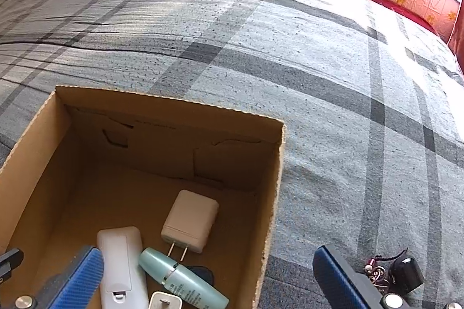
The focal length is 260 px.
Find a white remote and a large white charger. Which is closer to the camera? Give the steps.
White remote: pixel (126, 294), depth: about 20.0 cm
Large white charger: pixel (190, 222), depth: about 23.0 cm
Depths: 20.0 < 23.0
Answer: white remote
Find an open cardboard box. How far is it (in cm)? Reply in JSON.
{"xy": [169, 101], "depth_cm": 19.1}
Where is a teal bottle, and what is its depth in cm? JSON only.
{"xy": [184, 282], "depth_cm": 20.1}
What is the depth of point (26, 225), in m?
0.197
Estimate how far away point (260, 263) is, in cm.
13.8
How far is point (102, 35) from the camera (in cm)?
45.1
